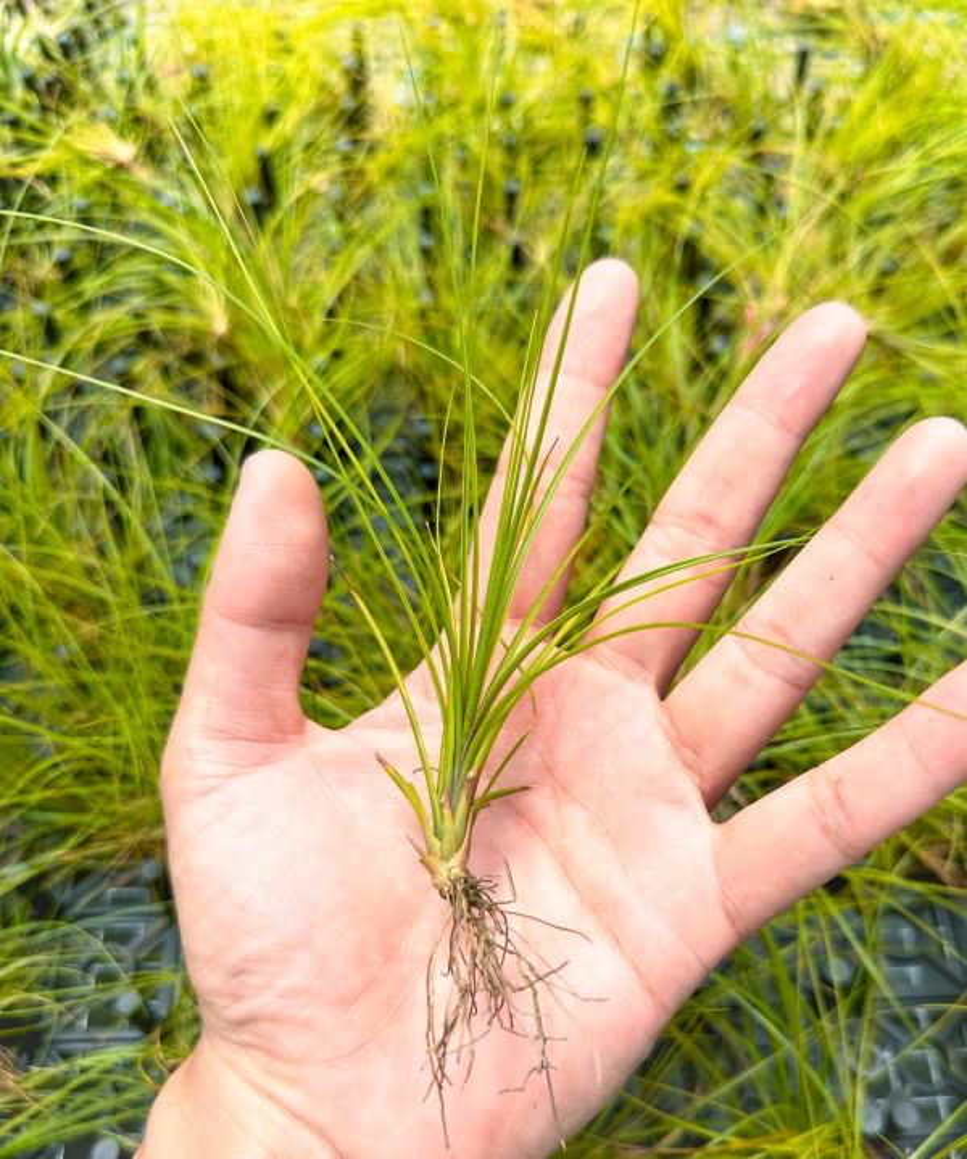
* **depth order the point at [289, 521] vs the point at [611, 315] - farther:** point at [611, 315]
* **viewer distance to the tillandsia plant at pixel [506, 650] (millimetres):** 273
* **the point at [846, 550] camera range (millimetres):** 287
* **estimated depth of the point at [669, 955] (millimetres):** 279
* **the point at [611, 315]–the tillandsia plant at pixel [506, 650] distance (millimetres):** 85
